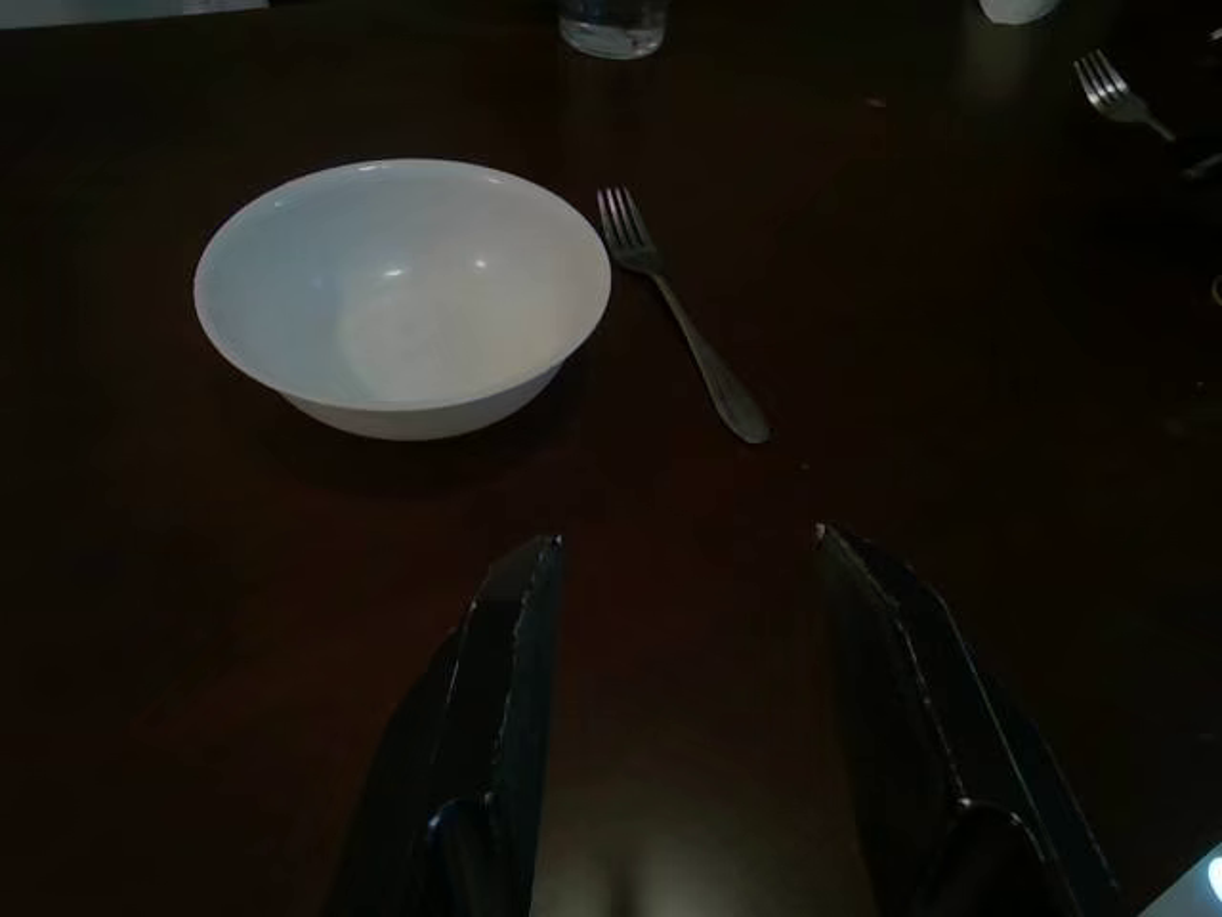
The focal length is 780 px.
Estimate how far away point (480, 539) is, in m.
0.27
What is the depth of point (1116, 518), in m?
0.31
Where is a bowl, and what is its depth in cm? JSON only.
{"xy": [401, 295], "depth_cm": 33.0}
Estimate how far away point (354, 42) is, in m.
0.49
